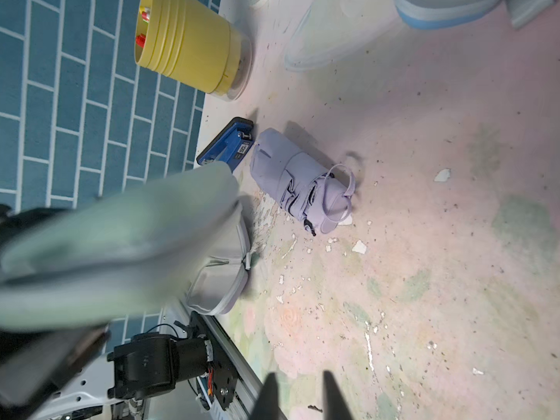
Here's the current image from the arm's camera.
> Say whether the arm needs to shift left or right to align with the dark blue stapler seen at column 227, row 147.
Left.
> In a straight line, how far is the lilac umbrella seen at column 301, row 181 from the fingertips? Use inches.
8.5in.
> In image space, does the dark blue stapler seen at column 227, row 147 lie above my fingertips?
Yes.
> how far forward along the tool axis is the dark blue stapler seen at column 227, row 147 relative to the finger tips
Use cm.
39.0cm.
